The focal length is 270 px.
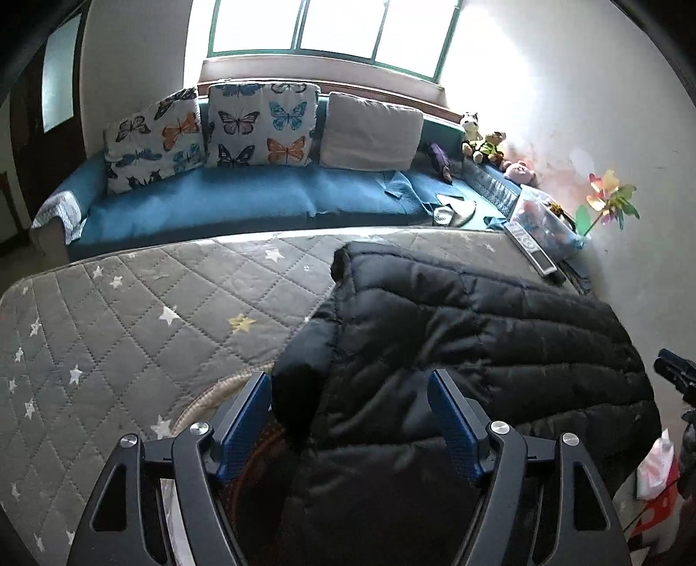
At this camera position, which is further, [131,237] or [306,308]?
[131,237]

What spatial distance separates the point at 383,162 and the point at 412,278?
4.945 ft

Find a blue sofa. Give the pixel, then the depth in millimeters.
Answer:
(244, 196), 1048 millimeters

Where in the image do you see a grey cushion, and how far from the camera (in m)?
(370,131), 1.330 m

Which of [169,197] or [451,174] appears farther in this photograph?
[451,174]

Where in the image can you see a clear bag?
(544, 218)

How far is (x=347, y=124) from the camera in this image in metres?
1.298

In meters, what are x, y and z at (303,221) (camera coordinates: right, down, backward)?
(-0.181, -0.324, -1.058)

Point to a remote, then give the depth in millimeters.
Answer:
(531,253), 435 millimeters

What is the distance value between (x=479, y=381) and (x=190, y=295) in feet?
0.949

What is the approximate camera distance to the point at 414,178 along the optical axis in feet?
4.680

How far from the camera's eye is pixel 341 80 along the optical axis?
1.609 metres

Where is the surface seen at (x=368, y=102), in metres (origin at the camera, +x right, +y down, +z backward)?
(0.115, -1.136, -1.239)

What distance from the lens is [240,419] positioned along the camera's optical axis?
0.265ft

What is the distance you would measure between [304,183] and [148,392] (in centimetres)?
120.5

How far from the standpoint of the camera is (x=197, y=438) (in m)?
0.066

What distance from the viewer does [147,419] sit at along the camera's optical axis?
0.549 ft

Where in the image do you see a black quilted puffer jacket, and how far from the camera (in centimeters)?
[479,331], 16.8 centimeters

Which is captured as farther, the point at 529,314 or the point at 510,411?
the point at 529,314

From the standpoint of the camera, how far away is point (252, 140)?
1208mm

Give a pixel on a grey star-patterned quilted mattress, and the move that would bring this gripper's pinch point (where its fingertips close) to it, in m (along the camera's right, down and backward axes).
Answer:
(131, 314), offset (-0.241, -0.020, -0.097)

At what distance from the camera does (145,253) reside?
11.38 inches
